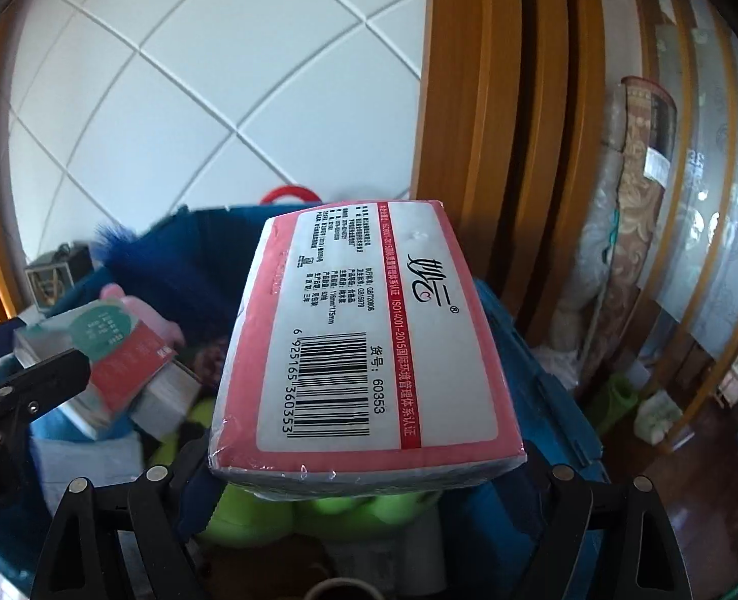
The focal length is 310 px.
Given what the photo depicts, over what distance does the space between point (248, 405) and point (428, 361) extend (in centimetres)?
5.1

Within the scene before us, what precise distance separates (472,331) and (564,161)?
2.281 feet

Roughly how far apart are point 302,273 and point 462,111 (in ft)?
1.898

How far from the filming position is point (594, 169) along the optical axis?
0.549 meters

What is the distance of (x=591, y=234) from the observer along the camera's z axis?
0.642 metres

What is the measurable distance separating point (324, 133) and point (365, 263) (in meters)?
0.604

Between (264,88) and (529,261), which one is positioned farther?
(529,261)

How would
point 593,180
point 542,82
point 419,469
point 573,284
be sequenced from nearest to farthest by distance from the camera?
point 419,469 < point 542,82 < point 593,180 < point 573,284

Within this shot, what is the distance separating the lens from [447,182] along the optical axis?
0.585 metres

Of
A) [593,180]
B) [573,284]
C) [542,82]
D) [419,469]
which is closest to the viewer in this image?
[419,469]

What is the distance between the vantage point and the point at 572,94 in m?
0.467

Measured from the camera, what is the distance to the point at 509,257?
662mm

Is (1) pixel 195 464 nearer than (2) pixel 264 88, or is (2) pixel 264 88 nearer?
(1) pixel 195 464

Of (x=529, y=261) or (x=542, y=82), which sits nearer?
(x=542, y=82)

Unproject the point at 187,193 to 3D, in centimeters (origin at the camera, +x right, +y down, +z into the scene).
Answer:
(-41.2, -25.2, 59.8)

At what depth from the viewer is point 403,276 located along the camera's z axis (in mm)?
105

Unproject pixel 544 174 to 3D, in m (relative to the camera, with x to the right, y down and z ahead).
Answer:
(0.370, -0.271, 0.547)

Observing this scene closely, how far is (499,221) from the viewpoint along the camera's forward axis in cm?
61.3

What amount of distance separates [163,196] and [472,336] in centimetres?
75.6

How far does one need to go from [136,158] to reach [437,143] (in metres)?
0.670

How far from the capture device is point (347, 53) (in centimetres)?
50.9

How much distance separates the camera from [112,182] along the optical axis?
531 millimetres

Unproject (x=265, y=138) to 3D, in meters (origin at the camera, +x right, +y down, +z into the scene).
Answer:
(-0.218, -0.349, 0.578)
